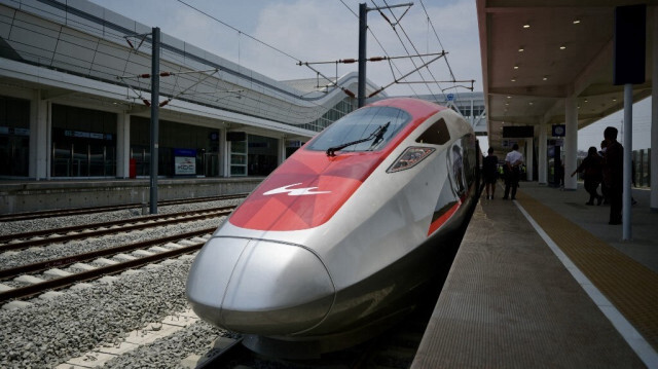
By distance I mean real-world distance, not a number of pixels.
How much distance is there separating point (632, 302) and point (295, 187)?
102 inches

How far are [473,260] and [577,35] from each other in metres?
10.6

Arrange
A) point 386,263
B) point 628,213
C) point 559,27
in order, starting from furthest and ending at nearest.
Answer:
1. point 559,27
2. point 628,213
3. point 386,263

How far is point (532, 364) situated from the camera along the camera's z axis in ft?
7.24

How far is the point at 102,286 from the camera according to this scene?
5734 mm

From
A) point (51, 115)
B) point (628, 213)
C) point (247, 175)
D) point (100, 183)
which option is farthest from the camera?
point (247, 175)

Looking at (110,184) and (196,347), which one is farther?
(110,184)

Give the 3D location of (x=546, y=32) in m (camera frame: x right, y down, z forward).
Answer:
(5.80, -4.06, 11.87)

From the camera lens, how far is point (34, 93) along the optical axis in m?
19.6

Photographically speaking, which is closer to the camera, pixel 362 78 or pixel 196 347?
pixel 196 347

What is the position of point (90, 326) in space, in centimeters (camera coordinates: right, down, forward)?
(-235, 140, 439)

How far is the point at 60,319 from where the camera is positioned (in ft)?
15.0

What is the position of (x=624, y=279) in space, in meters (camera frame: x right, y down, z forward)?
(2.49, 0.80, 3.75)

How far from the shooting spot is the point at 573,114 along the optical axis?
61.6 feet

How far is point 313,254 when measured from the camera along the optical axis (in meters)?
2.85

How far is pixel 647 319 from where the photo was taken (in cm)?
277

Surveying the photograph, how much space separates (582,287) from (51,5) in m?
23.7

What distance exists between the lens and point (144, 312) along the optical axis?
16.0 feet

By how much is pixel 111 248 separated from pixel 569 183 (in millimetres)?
17188

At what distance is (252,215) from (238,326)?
0.92 metres

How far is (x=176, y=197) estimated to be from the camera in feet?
70.1

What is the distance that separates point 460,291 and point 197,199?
17511 millimetres

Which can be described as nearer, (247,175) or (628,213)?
(628,213)
